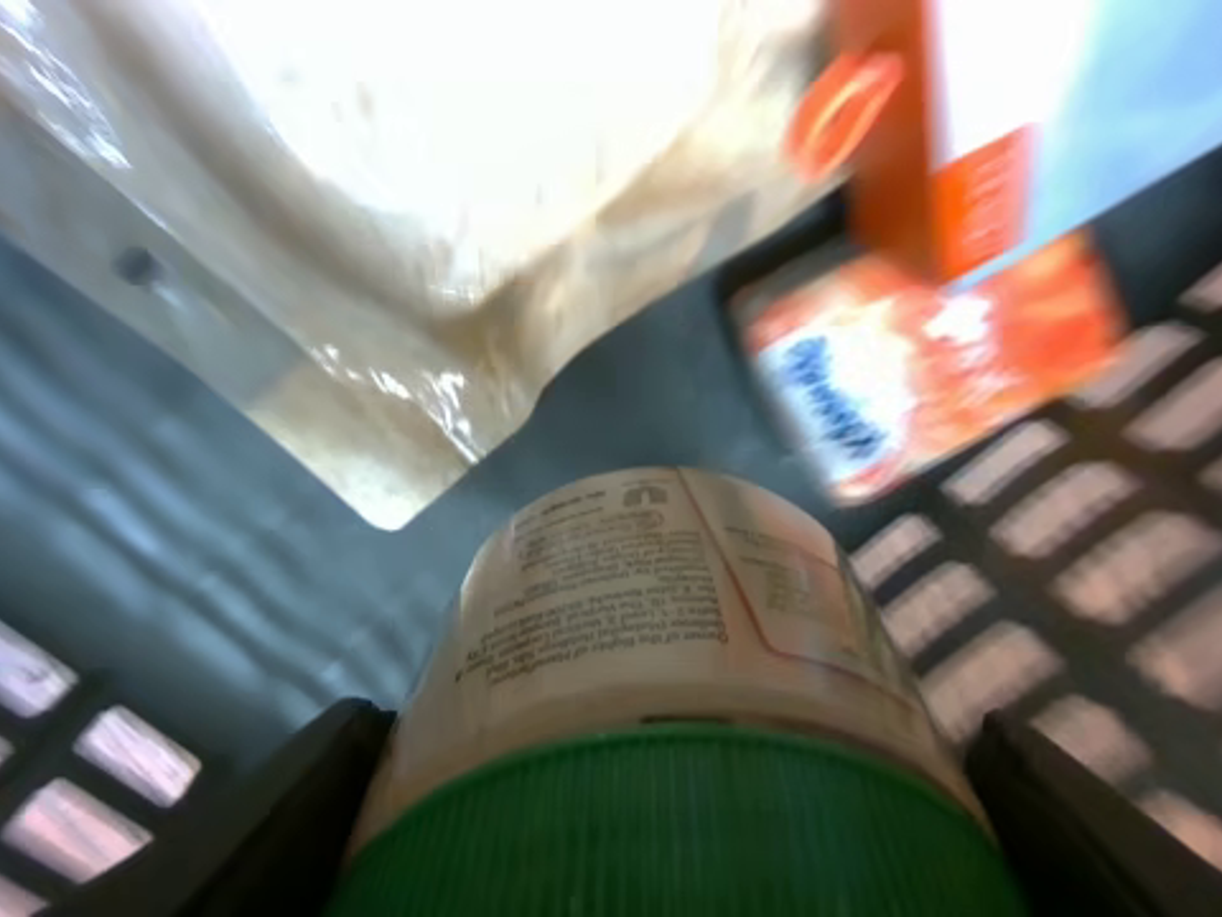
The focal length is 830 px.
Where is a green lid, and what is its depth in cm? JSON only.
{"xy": [673, 818], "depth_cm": 6.1}
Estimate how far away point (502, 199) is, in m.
0.141
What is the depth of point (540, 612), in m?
0.084
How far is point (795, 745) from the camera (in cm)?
6.8
